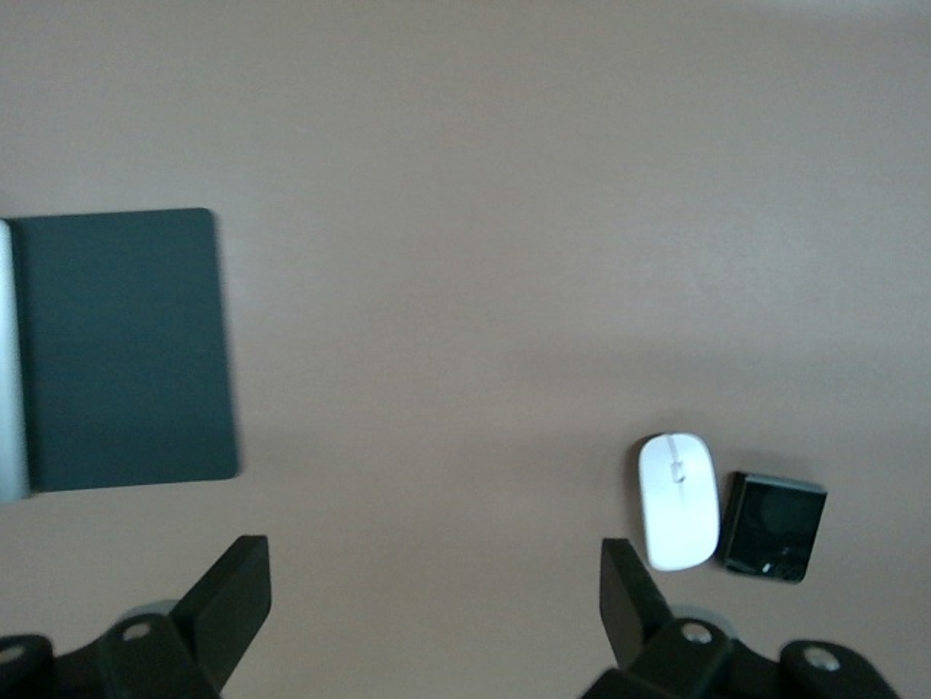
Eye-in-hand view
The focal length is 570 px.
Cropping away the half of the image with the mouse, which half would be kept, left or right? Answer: Left.
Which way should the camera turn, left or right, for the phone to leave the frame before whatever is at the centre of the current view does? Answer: Left.
